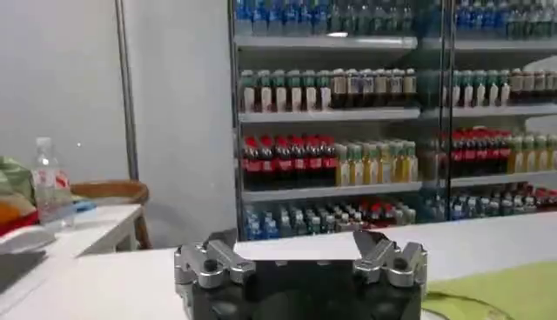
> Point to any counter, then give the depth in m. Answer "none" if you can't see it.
x=97, y=287, 0.44 m
